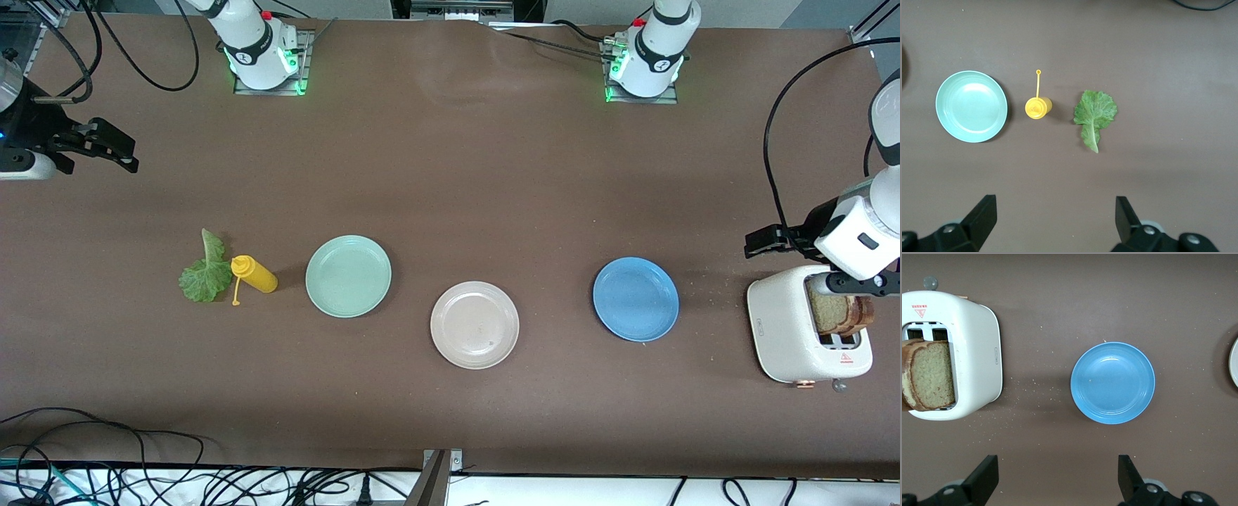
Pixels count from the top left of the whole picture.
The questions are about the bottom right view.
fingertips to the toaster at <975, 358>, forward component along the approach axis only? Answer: 20.5cm forward.
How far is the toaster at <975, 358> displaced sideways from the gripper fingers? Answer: Just about 16.1cm to the left.
